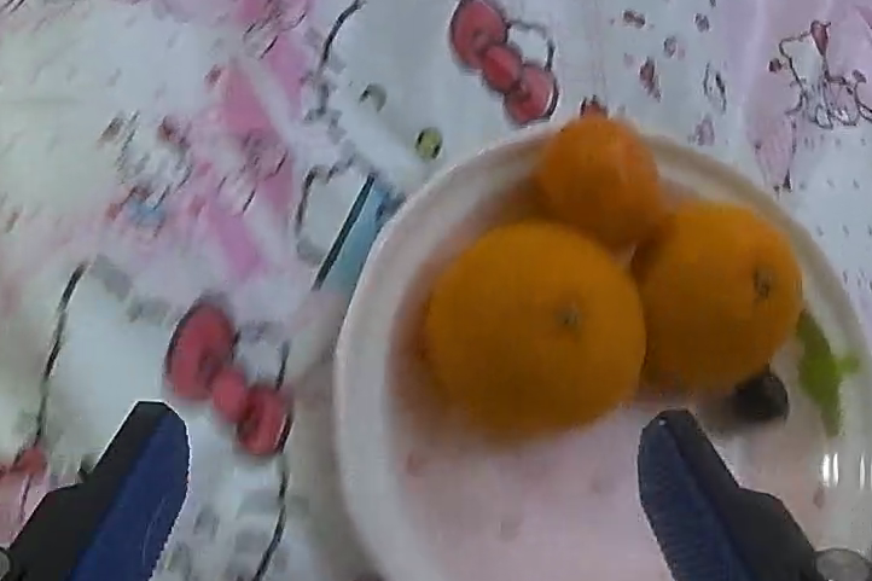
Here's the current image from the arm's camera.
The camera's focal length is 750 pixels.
the orange at (536, 341) grip opening = 63 mm.
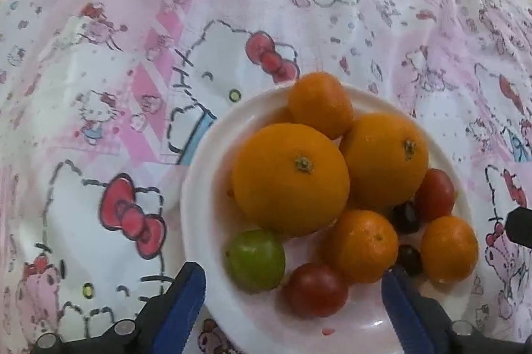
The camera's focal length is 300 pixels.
the green tomato at (254, 255) grip opening = 30 mm.
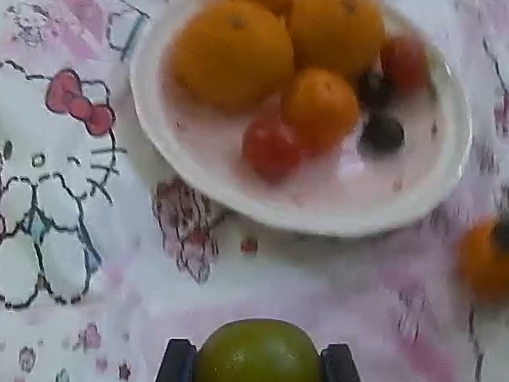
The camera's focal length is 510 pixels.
the red tomato at (273, 148) grip opening = 28 mm.
